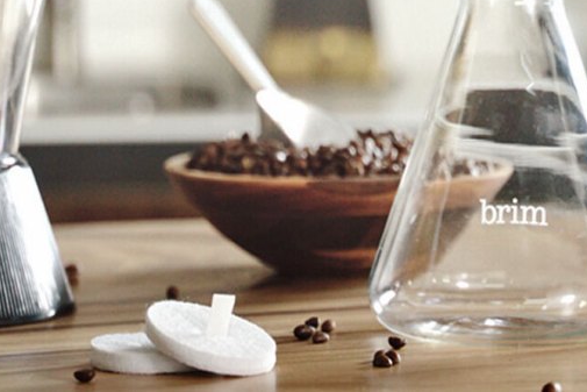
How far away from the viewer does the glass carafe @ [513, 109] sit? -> around 4.0 ft
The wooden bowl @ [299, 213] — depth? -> around 4.4 ft
